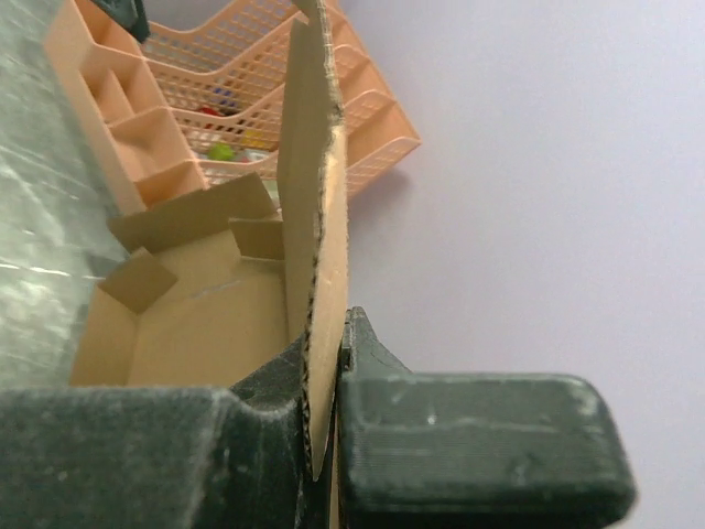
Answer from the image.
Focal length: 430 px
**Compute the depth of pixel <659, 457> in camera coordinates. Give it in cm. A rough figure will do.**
Roughly 43cm.

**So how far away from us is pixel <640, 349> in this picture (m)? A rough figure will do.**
Somewhere near 0.46m.

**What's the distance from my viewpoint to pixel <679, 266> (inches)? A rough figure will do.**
It's 18in away.

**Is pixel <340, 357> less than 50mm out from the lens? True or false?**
false

